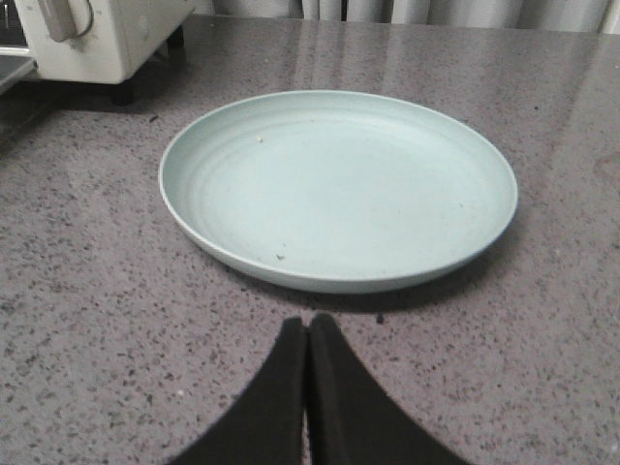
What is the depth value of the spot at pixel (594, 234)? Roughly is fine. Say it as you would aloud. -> eleven inches
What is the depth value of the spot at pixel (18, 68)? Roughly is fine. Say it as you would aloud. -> thirteen inches
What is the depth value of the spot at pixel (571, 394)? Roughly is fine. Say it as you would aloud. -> eight inches
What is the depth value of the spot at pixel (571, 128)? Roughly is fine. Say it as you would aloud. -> fifteen inches
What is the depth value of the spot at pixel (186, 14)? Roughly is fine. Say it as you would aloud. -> nineteen inches
